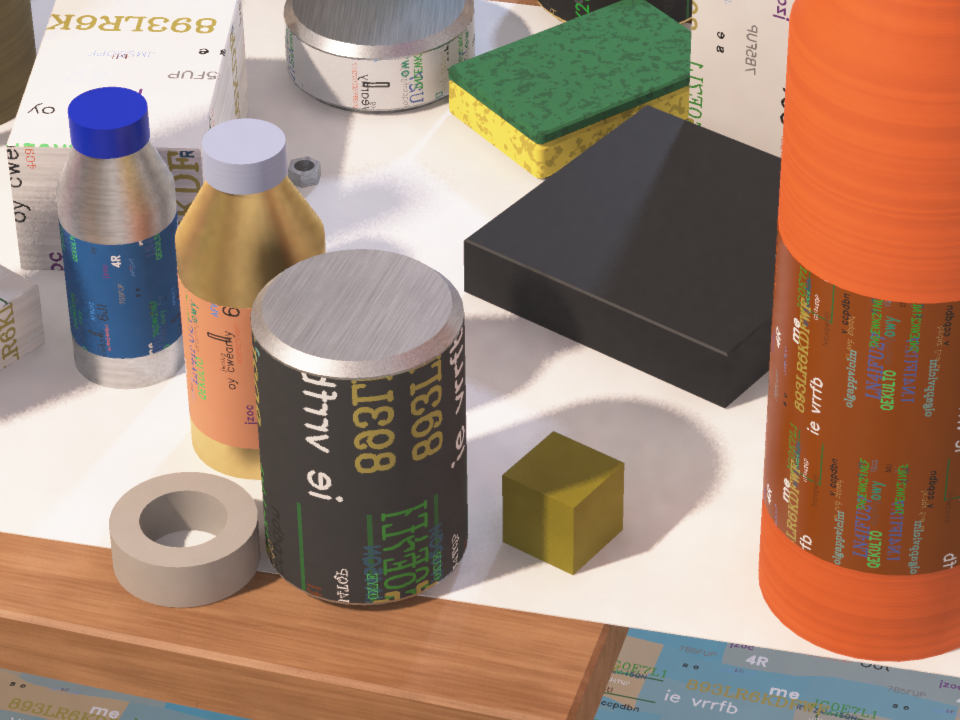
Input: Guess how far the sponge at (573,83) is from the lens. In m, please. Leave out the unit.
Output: 1.36
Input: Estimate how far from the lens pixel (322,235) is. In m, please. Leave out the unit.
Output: 1.15
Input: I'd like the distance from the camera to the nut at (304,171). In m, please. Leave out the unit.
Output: 1.34
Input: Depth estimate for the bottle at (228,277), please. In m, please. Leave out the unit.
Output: 1.13
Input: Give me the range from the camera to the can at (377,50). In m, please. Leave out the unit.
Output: 1.37
